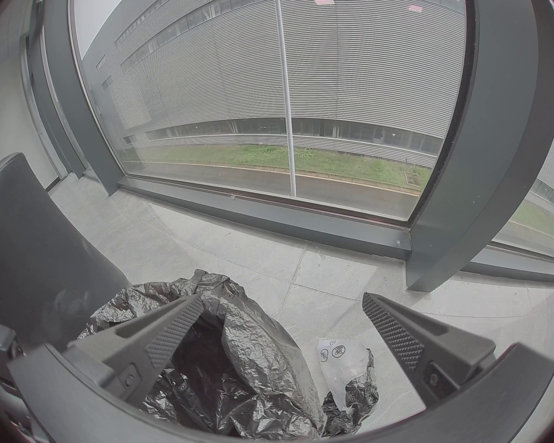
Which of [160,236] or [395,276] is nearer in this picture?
[395,276]

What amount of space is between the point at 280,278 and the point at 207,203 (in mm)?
321

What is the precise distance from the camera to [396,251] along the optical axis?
0.352 metres

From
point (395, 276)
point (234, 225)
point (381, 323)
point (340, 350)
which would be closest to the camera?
point (381, 323)

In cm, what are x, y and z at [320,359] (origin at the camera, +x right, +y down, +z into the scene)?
(7.3, 23.6, 24.4)

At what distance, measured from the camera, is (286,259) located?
1.365ft

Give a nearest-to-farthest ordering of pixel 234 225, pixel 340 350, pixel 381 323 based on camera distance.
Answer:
1. pixel 381 323
2. pixel 340 350
3. pixel 234 225

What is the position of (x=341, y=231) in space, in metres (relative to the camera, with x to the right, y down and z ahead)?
(0.153, 0.026, 0.396)

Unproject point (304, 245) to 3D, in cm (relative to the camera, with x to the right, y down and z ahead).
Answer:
(7.1, 6.2, 43.5)

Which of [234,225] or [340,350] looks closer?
[340,350]

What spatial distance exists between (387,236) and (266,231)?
313 mm

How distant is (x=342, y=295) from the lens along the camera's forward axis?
342 millimetres

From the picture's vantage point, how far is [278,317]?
0.328 meters

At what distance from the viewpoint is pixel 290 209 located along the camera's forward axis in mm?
464

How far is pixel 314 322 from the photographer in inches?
12.33

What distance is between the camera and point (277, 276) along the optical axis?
0.389m

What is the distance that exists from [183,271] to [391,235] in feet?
1.746

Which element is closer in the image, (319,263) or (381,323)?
(381,323)

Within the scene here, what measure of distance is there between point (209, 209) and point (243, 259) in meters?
0.209

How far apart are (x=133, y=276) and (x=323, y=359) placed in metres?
0.535

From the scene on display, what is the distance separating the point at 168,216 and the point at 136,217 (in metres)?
0.187

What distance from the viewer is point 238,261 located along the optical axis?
42.4 cm

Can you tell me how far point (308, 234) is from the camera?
425mm
